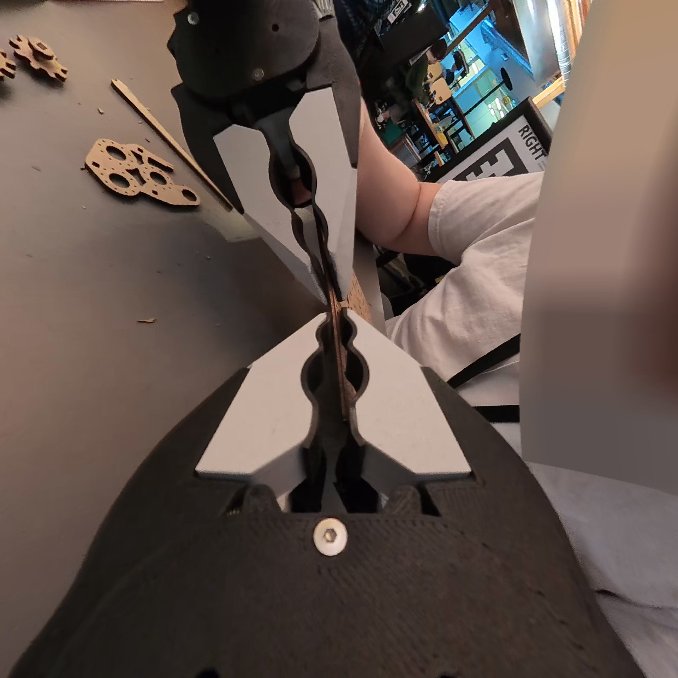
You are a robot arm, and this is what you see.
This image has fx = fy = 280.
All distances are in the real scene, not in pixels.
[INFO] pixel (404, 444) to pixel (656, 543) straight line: 9.4 inches.
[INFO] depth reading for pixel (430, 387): 3.4 inches.
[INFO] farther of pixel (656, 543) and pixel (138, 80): Pixel (138, 80).
